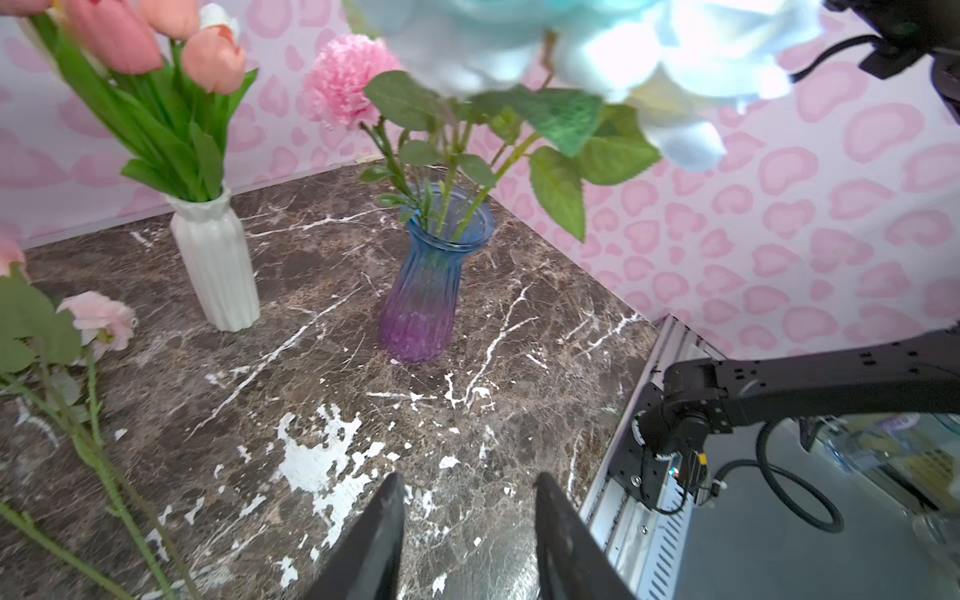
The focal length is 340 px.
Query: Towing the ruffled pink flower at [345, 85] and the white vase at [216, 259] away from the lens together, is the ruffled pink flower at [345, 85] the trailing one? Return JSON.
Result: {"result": "yes"}
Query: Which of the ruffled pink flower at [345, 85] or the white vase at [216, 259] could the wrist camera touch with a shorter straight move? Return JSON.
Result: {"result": "the ruffled pink flower"}
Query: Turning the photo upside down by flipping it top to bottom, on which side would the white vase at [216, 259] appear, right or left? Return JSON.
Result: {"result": "left"}
